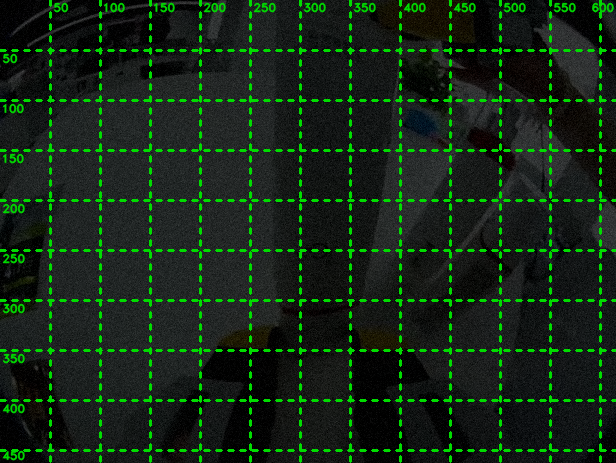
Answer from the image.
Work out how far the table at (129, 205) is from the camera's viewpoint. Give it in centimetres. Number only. 15.9
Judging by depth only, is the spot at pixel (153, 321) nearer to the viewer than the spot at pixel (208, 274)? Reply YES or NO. YES
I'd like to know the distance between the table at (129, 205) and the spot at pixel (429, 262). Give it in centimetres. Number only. 25.7
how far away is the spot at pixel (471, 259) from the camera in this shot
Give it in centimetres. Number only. 10.2
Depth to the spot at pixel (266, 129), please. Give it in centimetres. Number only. 33.8
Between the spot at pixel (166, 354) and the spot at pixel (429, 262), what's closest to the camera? spot at pixel (166, 354)
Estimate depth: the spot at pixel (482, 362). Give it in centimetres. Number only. 12.7
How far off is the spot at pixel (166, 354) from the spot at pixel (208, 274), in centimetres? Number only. 6.0
